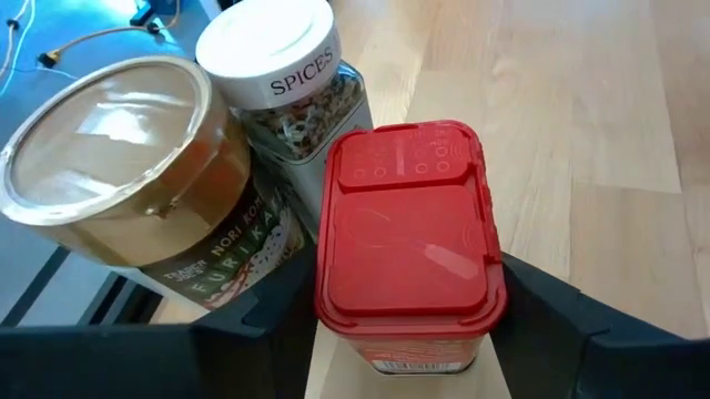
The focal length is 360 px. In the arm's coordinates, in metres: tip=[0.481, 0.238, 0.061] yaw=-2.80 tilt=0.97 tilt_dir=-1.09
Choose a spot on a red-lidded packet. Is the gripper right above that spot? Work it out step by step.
Red-lidded packet: at (409, 239)
Going straight down, the gripper lands at: (391, 265)
Gap right in the image ≈ 0.007 m
Gap up in the image ≈ 0.000 m
Image right, in the arm's axes = (cos(yaw), sin(yaw)) = (cos(-2.80), sin(-2.80)) = (-0.942, -0.335)
Image up, in the arm's axes = (-sin(yaw), cos(yaw)) = (0.335, -0.942)
Move = gap right × image right + gap up × image up = 0.007 × (-0.942, -0.335) + 0.000 × (0.335, -0.942) = (-0.007, -0.002) m
Target = tip + move = (0.481, 0.238) + (-0.007, -0.002) = (0.474, 0.236) m
Length of the move = √((-0.007)² + (-0.002)²) = 0.007 m
Lined up (within 0.02 m)? 0.007 < 0.02, so yes
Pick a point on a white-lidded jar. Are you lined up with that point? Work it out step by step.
White-lidded jar: at (281, 55)
Going straight down, the gripper lands at: (391, 265)
Gap right in the image ≈ -0.023 m
Gap up in the image ≈ 0.046 m
Image right, in the arm's axes = (cos(yaw), sin(yaw)) = (cos(-2.80), sin(-2.80)) = (-0.942, -0.335)
Image up, in the arm's axes = (-sin(yaw), cos(yaw)) = (0.335, -0.942)
Move = gap right × image right + gap up × image up = -0.023 × (-0.942, -0.335) + 0.046 × (0.335, -0.942) = (0.037, -0.036) m
Target = tip + move = (0.481, 0.238) + (0.037, -0.036) = (0.518, 0.202) m
Length of the move = √(0.037² + (-0.036)²) = 0.052 m
Lined up (within 0.02 m)? 0.052 ≥ 0.02, so no
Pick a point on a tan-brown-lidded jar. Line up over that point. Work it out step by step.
Tan-brown-lidded jar: at (111, 140)
Going straight down, the gripper lands at: (391, 265)
Gap right in the image ≈ -0.064 m
Gap up in the image ≈ 0.019 m
Image right, in the arm's axes = (cos(yaw), sin(yaw)) = (cos(-2.80), sin(-2.80)) = (-0.942, -0.335)
Image up, in the arm's axes = (-sin(yaw), cos(yaw)) = (0.335, -0.942)
Move = gap right × image right + gap up × image up = -0.064 × (-0.942, -0.335) + 0.019 × (0.335, -0.942) = (0.067, 0.004) m
Target = tip + move = (0.481, 0.238) + (0.067, 0.004) = (0.548, 0.242) m
Length of the move = √(0.067² + 0.004²) = 0.067 m
Lined up before moving (within 0.02 m)? 0.067 ≥ 0.02, so no
